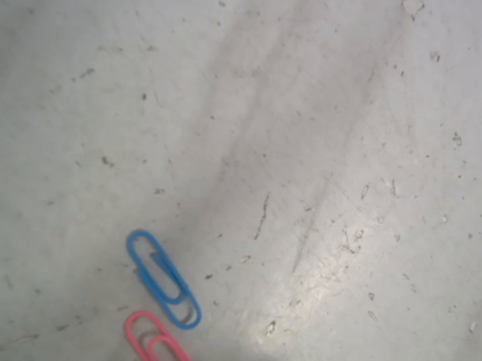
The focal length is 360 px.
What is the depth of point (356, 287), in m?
0.120
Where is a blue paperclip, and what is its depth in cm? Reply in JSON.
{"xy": [159, 256], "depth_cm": 9.3}
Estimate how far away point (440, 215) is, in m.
0.136
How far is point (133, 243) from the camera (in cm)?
9.1
